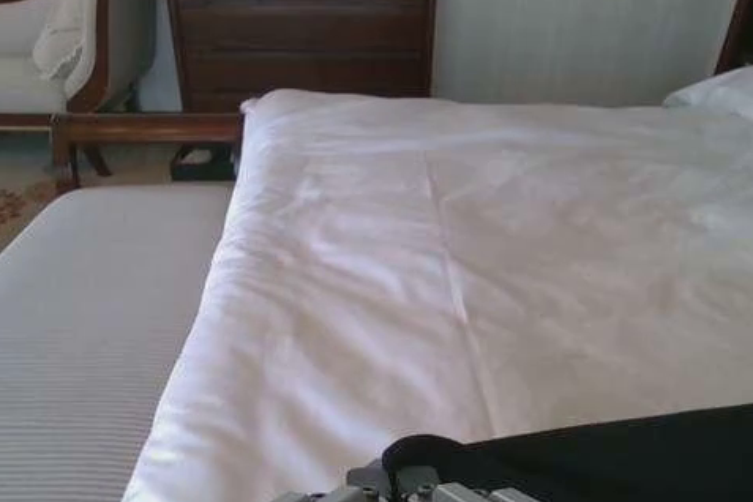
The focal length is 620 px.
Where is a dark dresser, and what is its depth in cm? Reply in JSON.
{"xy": [335, 19], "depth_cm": 264.7}
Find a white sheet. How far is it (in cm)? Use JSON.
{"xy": [468, 272], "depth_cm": 75.1}
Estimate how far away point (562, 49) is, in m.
3.168
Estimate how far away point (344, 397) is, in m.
0.569
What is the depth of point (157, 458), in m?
0.520
